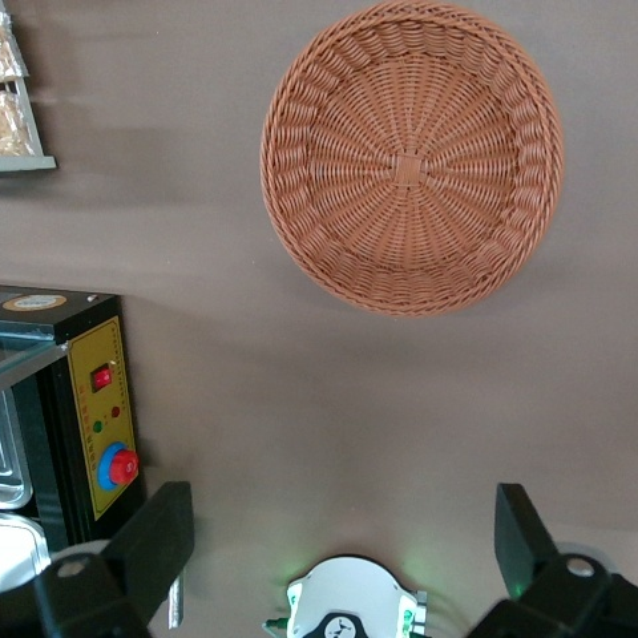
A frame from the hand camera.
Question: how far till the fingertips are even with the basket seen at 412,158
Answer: 40.9 cm.

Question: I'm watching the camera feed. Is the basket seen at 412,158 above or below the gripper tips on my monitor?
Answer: Above.

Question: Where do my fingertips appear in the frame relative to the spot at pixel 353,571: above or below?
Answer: Above.

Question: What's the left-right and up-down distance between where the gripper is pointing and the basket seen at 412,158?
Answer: 4.2 cm right and 16.2 cm up.

